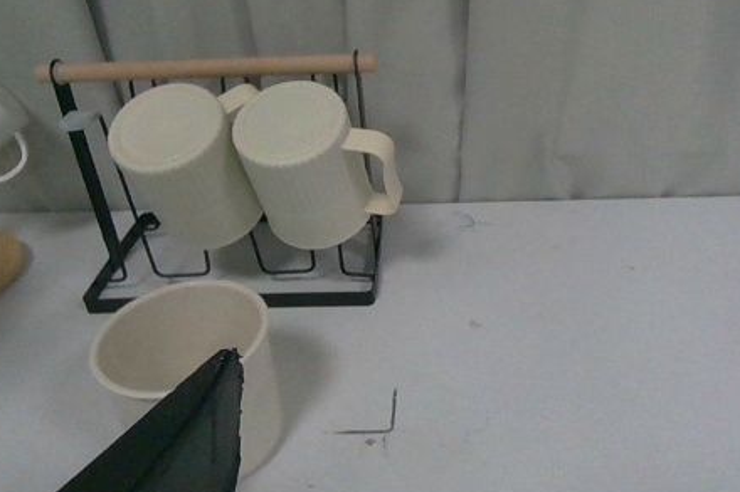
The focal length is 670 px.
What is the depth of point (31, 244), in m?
0.601
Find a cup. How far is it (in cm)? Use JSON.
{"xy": [303, 153], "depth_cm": 41.9}
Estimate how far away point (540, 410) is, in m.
0.426
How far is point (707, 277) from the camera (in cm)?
54.2
